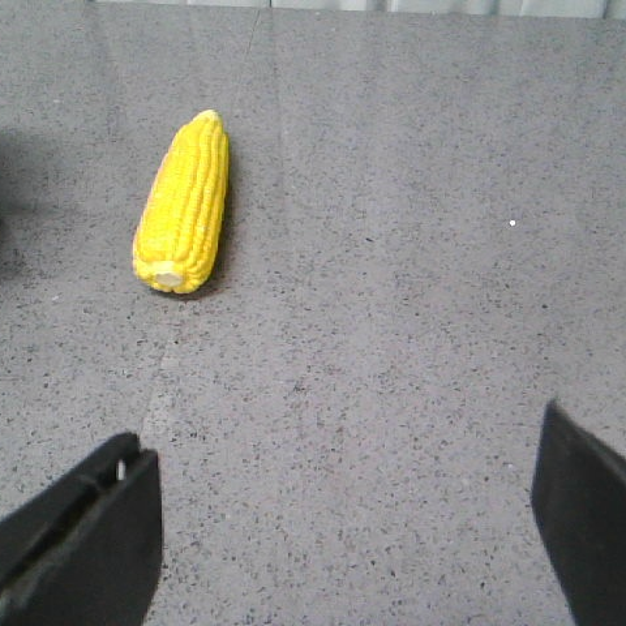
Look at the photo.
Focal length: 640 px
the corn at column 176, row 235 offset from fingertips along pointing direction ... 282 millimeters.
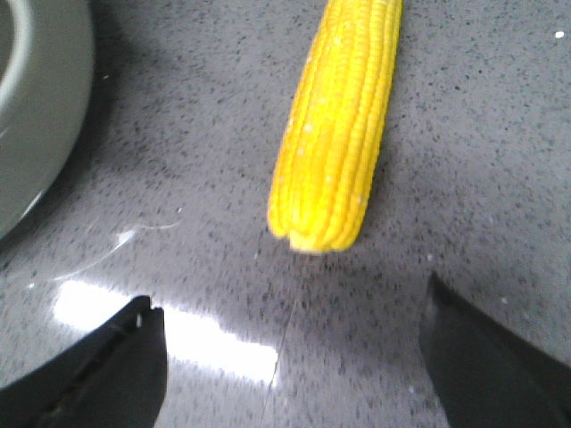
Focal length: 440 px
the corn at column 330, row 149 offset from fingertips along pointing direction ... 114 millimeters.
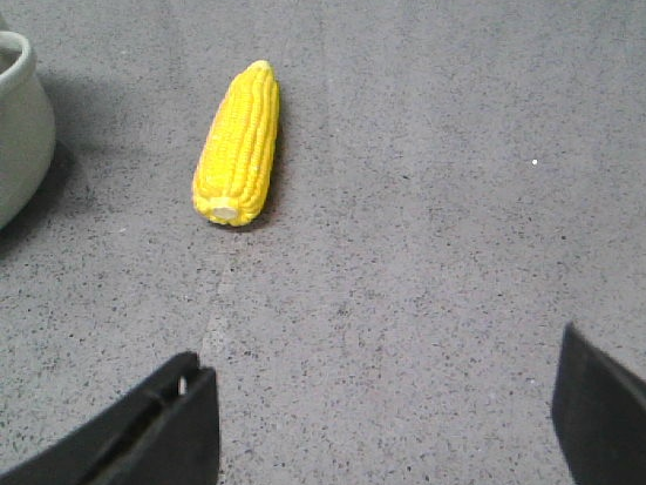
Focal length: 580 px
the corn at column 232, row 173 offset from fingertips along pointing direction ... 282 millimeters.
